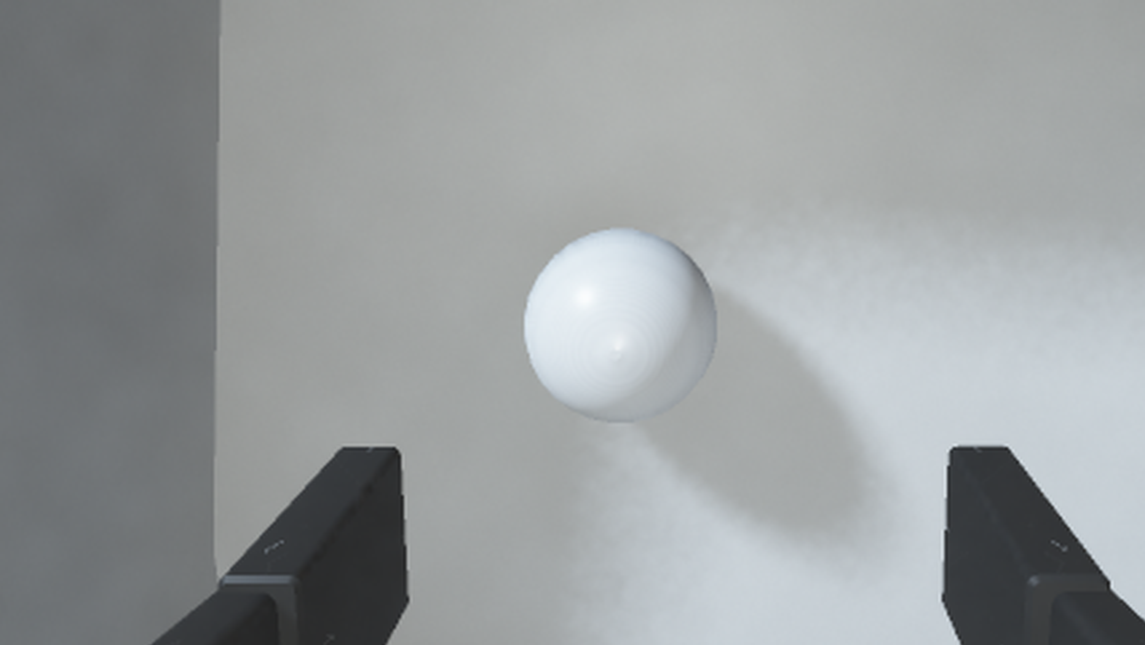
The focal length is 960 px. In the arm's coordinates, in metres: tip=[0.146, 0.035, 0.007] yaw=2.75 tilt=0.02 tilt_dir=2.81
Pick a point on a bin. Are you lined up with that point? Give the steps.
Bin: at (884, 164)
Spot straight below the gripper: (679, 340)
Offset right in the image ≈ 0.048 m
Offset up in the image ≈ 0.031 m
Image right, in the arm's axes = (cos(yaw), sin(yaw)) = (cos(2.75), sin(2.75)) = (-0.924, 0.382)
Image up, in the arm's axes = (-sin(yaw), cos(yaw)) = (-0.382, -0.924)
Move = offset right * image right + offset up * image up = 0.048 * (-0.924, 0.382) + 0.031 * (-0.382, -0.924) = (-0.056, -0.010) m
New position = tip + move = (0.146, 0.035) + (-0.056, -0.010) = (0.090, 0.025) m
Length of the move = sqrt((-0.056)^2 + (-0.010)^2) = 0.057 m
Lined up (within 0.02 m)? 0.057 >= 0.02, so no
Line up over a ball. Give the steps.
Ball: at (621, 325)
Spot straight below the gripper: (679, 340)
Offset right in the image ≈ -0.011 m
Offset up in the image ≈ 0.004 m
Image right, in the arm's axes = (cos(yaw), sin(yaw)) = (cos(2.75), sin(2.75)) = (-0.924, 0.382)
Image up, in the arm's axes = (-sin(yaw), cos(yaw)) = (-0.382, -0.924)
Move = offset right * image right + offset up * image up = -0.011 * (-0.924, 0.382) + 0.004 * (-0.382, -0.924) = (0.009, -0.008) m
New position = tip + move = (0.146, 0.035) + (0.009, -0.008) = (0.155, 0.027) m
Length of the move = sqrt(0.009^2 + (-0.008)^2) = 0.012 m
Lined up to begin with (within 0.02 m)? 0.012 < 0.02, so yes
